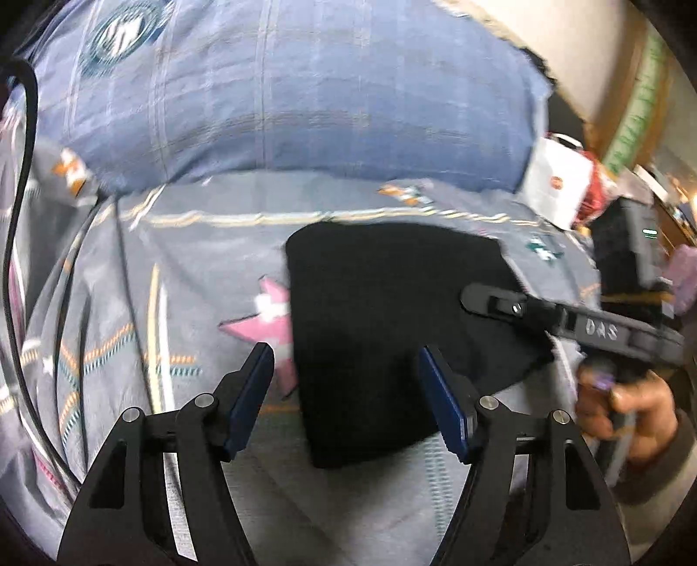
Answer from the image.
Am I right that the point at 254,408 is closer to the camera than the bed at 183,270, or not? Yes
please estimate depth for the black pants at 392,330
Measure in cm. It's roughly 18.3 cm from the lens.
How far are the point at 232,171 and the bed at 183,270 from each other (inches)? approx 8.8 in
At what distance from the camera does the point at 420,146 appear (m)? About 0.451 m from the camera.
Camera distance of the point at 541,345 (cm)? Estimated at 20.0 cm.
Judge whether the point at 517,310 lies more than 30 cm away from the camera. No
